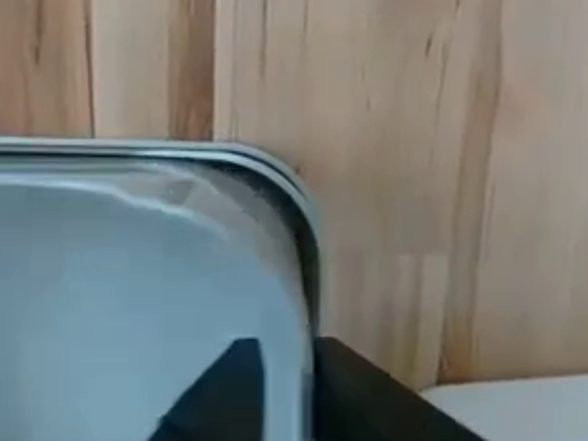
The camera is separated from the spot at pixel column 542, row 201 by two hundred fifty-one millimetres.
The camera is separated from the spot at pixel column 397, row 150 by two hundred forty-eight millimetres.
The camera is separated from the spot at pixel column 299, row 150 by two hundred forty-seven millimetres.
The camera is separated from the spot at pixel column 374, row 123 by two hundred forty-six millimetres.
The camera is separated from the spot at pixel column 352, row 99 by two hundred forty-four millimetres.
The camera is separated from the spot at pixel column 439, row 225 by two hundred fifty-three millimetres.
From the viewpoint of this photo, the spot at pixel column 325, row 5 is two hundred thirty-nine millimetres away.
